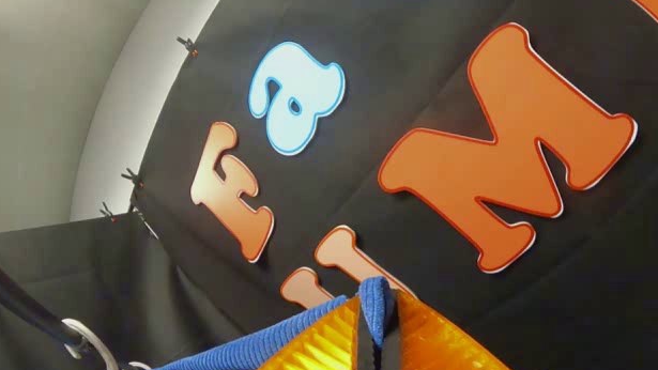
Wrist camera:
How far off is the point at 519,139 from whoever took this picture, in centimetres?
47.7 cm
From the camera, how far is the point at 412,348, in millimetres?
100 mm
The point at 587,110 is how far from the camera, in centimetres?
41.0 cm
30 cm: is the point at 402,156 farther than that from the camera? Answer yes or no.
yes
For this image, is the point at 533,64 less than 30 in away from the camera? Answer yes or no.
yes
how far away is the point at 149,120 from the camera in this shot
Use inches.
42.7 in
